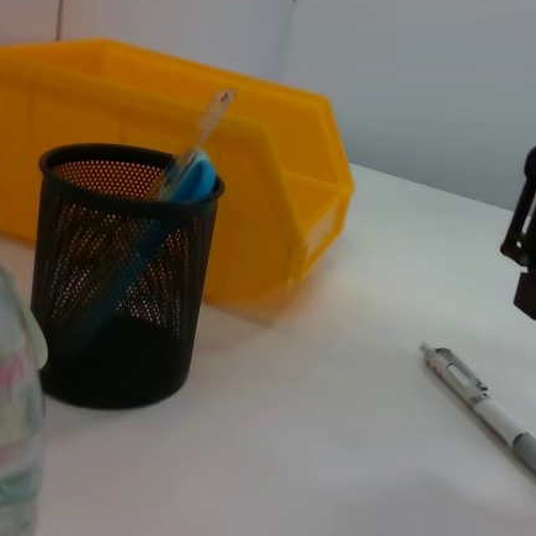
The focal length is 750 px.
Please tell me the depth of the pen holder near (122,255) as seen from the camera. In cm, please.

32.0 cm.

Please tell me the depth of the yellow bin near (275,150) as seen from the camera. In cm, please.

42.3 cm.

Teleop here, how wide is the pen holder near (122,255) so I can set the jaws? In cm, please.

7.5 cm.

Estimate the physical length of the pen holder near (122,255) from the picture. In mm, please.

128 mm.

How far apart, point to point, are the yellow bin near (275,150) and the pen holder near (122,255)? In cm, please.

13.3 cm.

